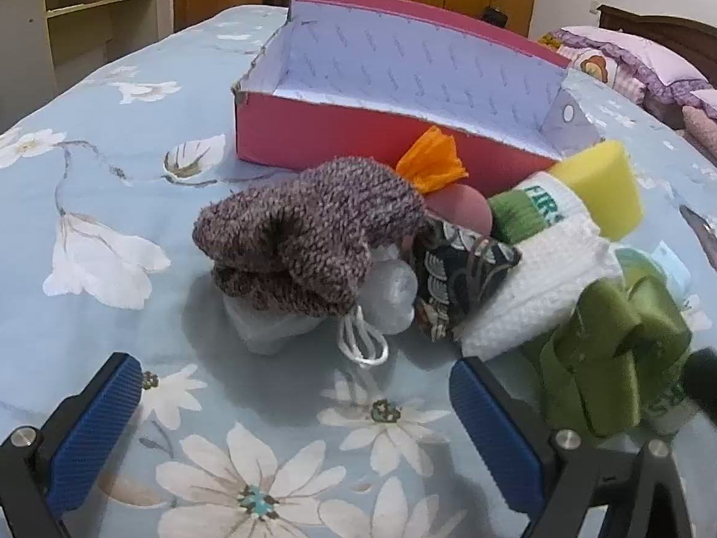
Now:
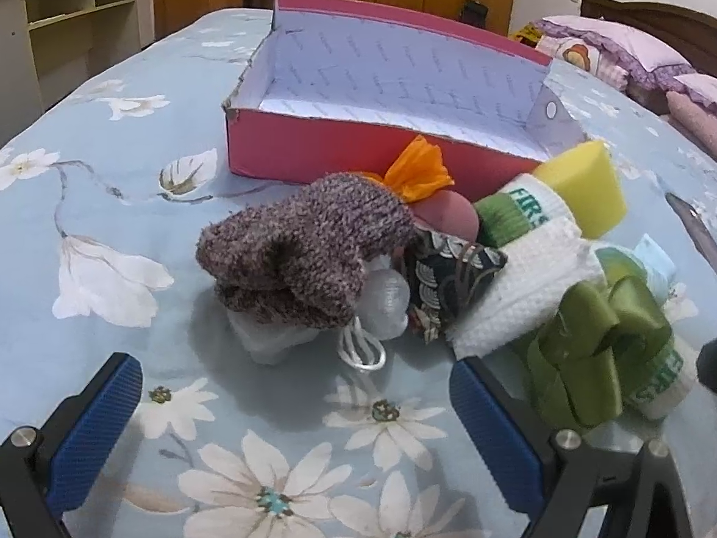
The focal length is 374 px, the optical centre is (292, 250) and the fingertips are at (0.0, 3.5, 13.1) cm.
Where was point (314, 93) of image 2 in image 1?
[327, 85]
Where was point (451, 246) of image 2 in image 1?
[463, 238]
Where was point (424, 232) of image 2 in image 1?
[435, 222]
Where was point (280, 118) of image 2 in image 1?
[290, 102]
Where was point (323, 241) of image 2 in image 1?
[326, 223]
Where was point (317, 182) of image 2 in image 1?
[325, 165]
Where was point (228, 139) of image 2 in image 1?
[237, 124]
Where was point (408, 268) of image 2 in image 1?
[417, 260]
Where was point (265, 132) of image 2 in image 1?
[274, 117]
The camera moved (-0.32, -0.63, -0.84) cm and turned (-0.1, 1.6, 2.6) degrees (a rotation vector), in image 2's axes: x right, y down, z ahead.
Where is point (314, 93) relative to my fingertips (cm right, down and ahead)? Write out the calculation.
Same point in image 1: (327, 85)
Lens distortion: too large to triangulate
Depth ≈ 32.6 cm
Right of the camera ≈ 2.0 cm
Down from the camera ≈ -14.6 cm
Offset = (right, down, depth) - fingertips = (2.0, -14.6, 32.6) - (0.0, 3.5, 13.1) = (2.0, -18.1, 19.5) cm
Between the fingers? no
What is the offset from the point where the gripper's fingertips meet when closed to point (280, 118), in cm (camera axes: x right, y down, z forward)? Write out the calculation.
Same point in image 1: (290, 102)
Lens distortion: too large to triangulate
Depth ≈ 19.9 cm
Right of the camera ≈ -0.7 cm
Down from the camera ≈ -7.4 cm
Offset = (right, down, depth) - fingertips = (-0.7, -7.4, 19.9) - (0.0, 3.5, 13.1) = (-0.7, -10.9, 6.8) cm
Between the fingers? no
